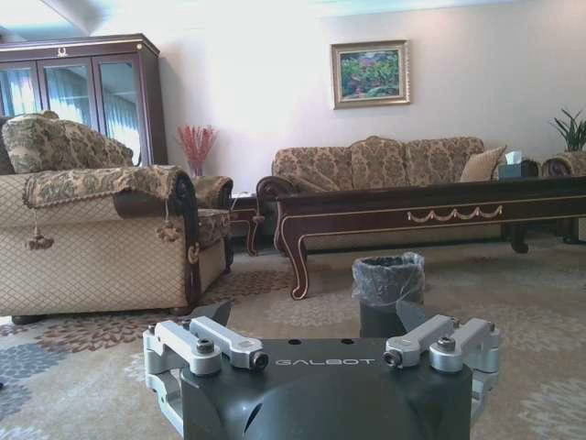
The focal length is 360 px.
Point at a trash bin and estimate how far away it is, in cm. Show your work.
Location: (385, 280)
Edge pixels: (352, 294), (422, 294)
Size in pixels = 422 - 352 = 70 px
Physical size: about 21.9 cm
Depth = focal length * physical size / size in pixels = 360 * 21.9 / 70 = 112.6 cm
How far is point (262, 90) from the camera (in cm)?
365.5
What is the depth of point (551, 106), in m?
3.626
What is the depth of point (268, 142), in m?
3.702
